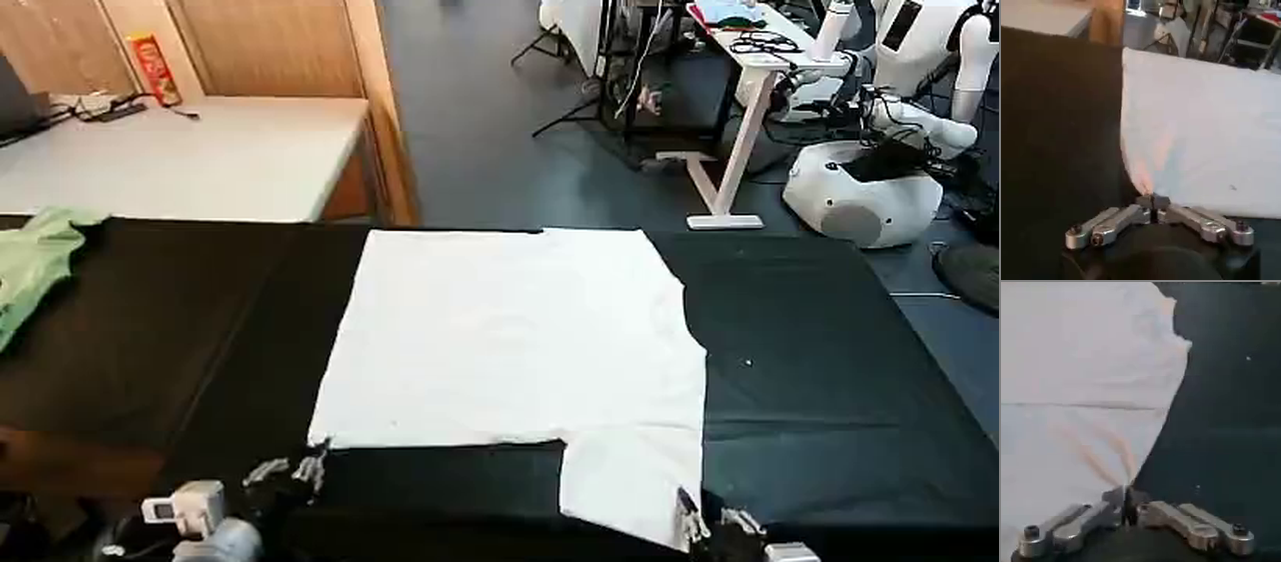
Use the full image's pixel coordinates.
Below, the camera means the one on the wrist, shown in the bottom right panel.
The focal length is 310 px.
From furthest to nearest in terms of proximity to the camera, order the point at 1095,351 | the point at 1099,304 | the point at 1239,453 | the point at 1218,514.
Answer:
the point at 1099,304, the point at 1095,351, the point at 1239,453, the point at 1218,514

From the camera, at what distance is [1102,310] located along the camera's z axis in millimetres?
506

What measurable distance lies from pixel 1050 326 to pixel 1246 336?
0.283 m

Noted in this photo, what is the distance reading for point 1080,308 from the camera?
511 millimetres

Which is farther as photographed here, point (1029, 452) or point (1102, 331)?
point (1102, 331)

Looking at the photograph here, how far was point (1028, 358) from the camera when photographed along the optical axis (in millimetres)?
375

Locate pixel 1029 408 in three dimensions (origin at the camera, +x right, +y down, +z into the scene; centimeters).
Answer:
(-11.1, -1.3, 30.0)

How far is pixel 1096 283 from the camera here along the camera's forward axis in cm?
61.5

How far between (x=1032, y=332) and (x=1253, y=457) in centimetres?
33.9

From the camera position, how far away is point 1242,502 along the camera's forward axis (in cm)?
23.7

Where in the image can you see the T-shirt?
(1013, 365)

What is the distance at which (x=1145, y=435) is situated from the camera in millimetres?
284

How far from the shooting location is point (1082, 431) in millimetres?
279

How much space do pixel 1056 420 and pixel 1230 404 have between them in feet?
0.579

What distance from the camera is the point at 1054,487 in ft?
0.765

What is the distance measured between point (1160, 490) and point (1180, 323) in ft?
1.038

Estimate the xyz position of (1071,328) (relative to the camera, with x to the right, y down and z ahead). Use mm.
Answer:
(-102, -137, 449)

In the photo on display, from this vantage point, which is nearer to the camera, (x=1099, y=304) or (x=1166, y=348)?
(x=1166, y=348)
